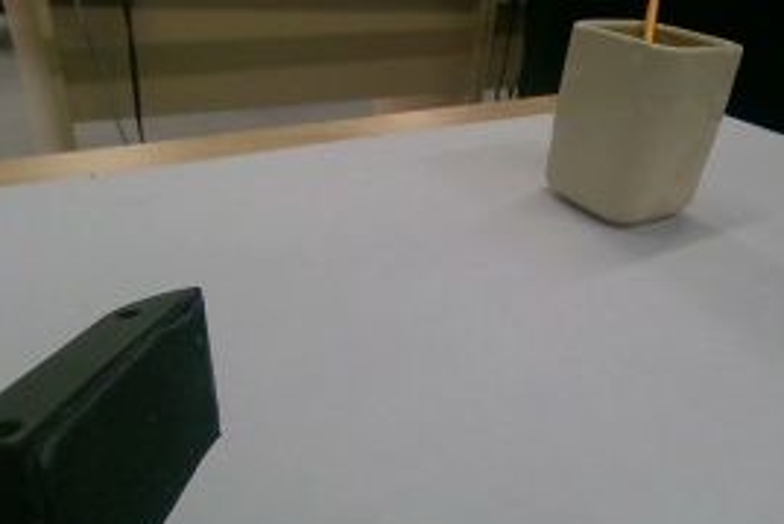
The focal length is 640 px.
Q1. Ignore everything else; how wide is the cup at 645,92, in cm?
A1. 9.9 centimeters

